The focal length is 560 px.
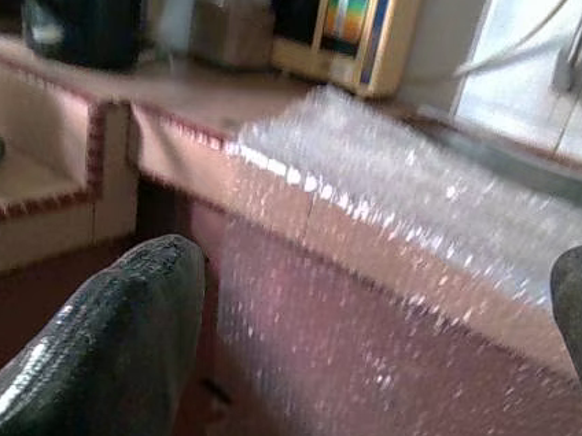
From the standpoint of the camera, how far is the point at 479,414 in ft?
1.598

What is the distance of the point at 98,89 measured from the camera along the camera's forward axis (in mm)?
684

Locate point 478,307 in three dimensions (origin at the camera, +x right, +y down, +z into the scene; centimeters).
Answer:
(15.9, 7.6, 45.5)

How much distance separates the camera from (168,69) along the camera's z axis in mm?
872

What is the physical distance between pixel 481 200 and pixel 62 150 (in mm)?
491

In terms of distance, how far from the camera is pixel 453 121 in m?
0.952

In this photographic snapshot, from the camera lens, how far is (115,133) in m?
0.664

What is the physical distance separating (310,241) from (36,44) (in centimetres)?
48.3

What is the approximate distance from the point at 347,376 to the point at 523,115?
24.10 inches

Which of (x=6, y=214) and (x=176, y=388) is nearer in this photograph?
(x=176, y=388)

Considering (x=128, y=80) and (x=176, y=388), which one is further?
(x=128, y=80)

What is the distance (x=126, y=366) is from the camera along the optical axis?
6.8cm

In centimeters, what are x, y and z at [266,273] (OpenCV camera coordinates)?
(-2.5, 5.9, 59.4)

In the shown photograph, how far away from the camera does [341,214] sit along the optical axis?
1.682ft

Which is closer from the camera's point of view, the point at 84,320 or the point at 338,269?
the point at 84,320

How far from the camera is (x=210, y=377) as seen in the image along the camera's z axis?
2.337ft

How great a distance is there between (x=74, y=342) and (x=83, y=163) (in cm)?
64.4
